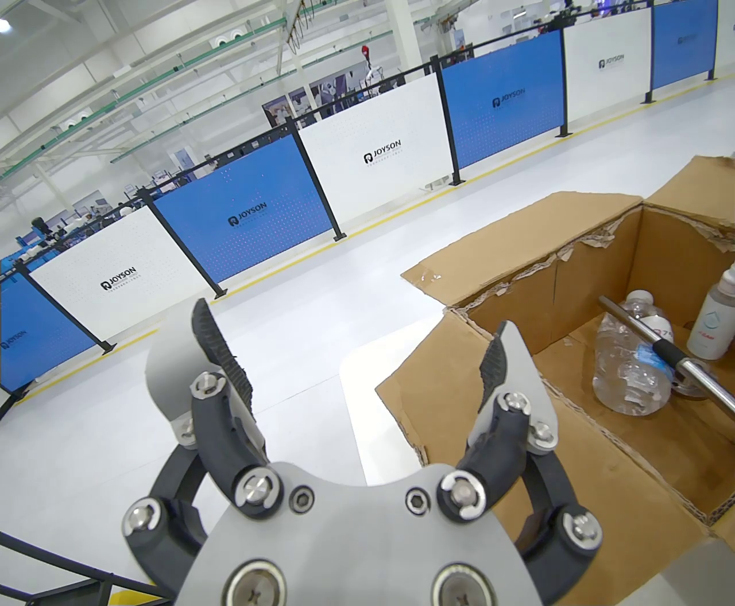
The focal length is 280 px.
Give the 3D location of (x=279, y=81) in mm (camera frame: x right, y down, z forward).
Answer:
(-2209, -6473, 7527)

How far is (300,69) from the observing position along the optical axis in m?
7.408

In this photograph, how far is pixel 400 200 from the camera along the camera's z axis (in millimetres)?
2991

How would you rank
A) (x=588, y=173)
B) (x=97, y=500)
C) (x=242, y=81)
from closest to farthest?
(x=97, y=500) < (x=588, y=173) < (x=242, y=81)

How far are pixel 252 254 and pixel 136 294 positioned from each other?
4.206ft

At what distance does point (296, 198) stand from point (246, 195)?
1.491 feet

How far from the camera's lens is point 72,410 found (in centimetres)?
218.6

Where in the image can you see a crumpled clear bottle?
(627, 374)

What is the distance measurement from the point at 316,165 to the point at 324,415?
2.234 meters

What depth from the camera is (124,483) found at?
140.3 cm

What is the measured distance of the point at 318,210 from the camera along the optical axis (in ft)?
8.980

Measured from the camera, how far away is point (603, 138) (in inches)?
100.75

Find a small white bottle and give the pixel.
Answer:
(712,322)

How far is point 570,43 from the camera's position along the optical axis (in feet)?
8.189

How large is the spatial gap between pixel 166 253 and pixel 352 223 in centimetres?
188.1

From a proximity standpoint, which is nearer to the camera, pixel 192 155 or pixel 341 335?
pixel 341 335

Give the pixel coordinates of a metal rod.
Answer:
(648,337)

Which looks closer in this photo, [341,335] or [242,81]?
[341,335]

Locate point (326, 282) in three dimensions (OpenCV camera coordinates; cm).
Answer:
(-25.1, -21.9, 224.5)

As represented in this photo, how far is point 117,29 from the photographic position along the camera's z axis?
554.6cm
